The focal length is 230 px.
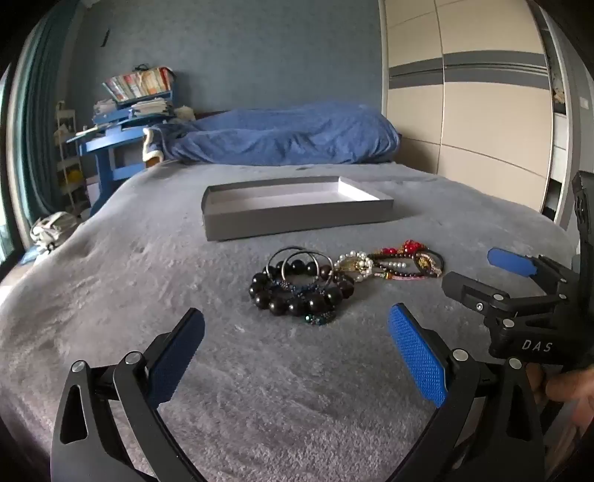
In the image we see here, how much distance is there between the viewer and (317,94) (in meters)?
1.71

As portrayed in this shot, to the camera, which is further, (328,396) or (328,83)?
(328,83)

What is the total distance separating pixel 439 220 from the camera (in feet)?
1.23

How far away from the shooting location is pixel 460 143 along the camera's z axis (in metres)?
1.16

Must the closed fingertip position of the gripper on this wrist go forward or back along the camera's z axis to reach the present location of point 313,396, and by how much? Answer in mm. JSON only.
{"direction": "back", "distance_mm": 26}

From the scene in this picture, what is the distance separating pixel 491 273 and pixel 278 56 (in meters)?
2.12

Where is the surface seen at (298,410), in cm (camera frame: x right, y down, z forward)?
(0.1, 8.7, 9.7)

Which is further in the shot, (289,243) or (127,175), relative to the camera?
(127,175)

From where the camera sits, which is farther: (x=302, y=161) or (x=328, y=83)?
(x=328, y=83)

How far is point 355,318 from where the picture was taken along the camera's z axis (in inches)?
6.42

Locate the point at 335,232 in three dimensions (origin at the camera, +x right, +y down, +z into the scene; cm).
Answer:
(5.2, -1.8, 31.2)

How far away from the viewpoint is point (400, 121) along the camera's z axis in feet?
5.67

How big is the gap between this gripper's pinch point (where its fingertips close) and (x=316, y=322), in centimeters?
3.9

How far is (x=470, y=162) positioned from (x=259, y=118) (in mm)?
1388

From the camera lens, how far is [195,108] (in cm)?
150.2

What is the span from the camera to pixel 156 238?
0.29m

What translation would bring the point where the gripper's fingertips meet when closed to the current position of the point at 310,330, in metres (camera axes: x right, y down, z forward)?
(0.010, 0.026, 0.023)

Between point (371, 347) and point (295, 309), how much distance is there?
0.202 ft

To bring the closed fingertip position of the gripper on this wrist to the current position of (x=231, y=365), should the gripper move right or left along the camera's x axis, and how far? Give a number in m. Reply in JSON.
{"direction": "left", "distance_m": 0.041}

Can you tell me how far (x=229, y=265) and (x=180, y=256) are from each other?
69 mm

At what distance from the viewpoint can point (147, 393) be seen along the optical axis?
50mm

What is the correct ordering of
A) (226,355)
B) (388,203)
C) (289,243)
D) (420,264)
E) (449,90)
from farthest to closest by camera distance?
(449,90)
(388,203)
(289,243)
(420,264)
(226,355)

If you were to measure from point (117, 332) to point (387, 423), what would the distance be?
0.642 feet

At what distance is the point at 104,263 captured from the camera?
216 millimetres

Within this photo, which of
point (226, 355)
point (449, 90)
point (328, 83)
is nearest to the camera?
point (226, 355)

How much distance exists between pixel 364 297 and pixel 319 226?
0.15 m

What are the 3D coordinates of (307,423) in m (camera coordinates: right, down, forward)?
(0.005, 0.090, 0.090)
